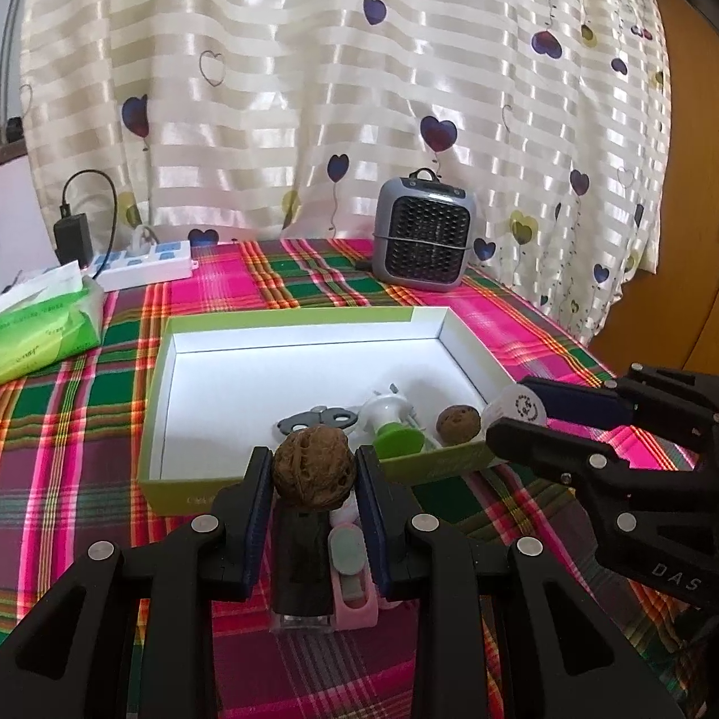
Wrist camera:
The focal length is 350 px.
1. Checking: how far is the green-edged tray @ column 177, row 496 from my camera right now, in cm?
I'd say 15.0 cm.
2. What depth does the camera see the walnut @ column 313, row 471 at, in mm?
Roughly 103 mm.
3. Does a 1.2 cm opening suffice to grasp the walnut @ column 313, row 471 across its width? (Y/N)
N
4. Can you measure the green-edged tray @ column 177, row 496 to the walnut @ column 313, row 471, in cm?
Approximately 8.6 cm.
